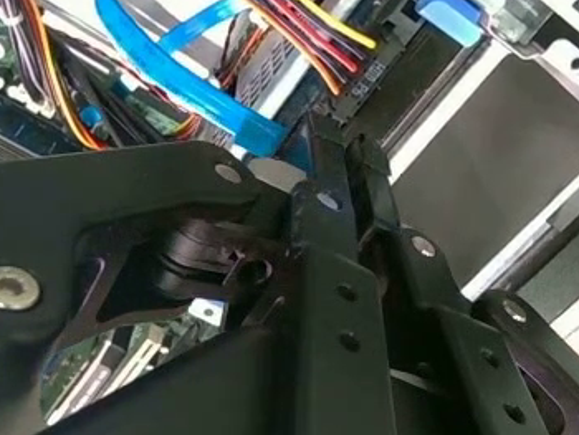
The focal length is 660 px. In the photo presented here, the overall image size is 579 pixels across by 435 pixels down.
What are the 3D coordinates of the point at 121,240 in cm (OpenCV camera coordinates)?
(-2.4, 0.3, 9.6)

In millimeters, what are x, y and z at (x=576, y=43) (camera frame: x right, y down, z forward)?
(74, -45, 167)

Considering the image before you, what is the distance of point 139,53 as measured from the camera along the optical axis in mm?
168

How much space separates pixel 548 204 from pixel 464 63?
0.05 meters

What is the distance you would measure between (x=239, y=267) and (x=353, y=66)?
0.245 ft

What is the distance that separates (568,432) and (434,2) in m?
0.10

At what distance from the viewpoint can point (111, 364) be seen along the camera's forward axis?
0.33 m

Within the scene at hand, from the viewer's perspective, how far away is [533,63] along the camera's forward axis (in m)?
0.26

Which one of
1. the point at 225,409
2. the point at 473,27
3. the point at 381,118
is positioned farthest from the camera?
the point at 381,118

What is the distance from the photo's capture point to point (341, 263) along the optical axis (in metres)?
0.10

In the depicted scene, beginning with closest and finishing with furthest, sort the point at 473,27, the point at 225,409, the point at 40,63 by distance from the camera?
the point at 225,409 < the point at 473,27 < the point at 40,63

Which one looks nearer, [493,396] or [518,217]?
[493,396]

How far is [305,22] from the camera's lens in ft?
0.54

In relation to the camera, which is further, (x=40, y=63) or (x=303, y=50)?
(x=40, y=63)

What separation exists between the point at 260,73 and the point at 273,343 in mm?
150

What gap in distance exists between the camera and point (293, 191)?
0.13 metres

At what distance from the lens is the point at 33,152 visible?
31.3cm

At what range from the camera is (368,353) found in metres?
0.09

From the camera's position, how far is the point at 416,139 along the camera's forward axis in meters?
0.18

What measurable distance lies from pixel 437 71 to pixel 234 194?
0.290 feet

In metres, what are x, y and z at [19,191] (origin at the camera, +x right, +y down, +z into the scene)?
(-0.035, -0.004, 0.086)

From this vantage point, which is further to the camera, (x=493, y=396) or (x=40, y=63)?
(x=40, y=63)

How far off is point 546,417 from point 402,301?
31 mm
